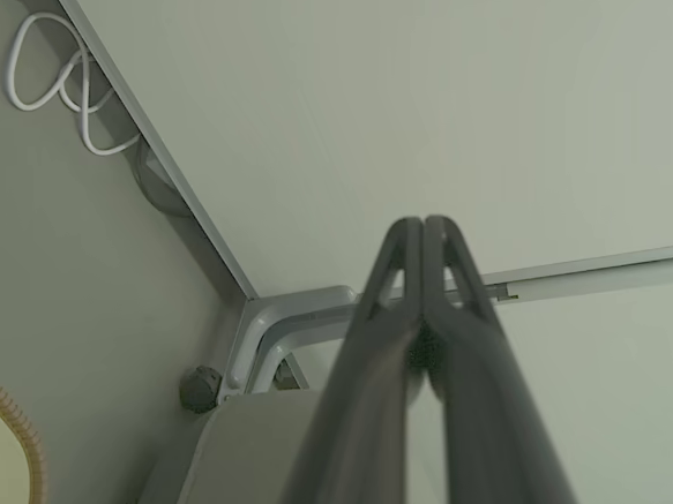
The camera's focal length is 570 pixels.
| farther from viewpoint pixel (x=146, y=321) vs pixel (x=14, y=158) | Pixel (x=146, y=321). |
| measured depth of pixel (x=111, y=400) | 78.0 cm. |
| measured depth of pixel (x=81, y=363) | 74.3 cm. |
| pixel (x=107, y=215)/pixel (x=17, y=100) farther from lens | Pixel (x=107, y=215). |
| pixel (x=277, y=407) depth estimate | 74.1 cm. |
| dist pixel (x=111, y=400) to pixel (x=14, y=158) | 31.5 cm. |
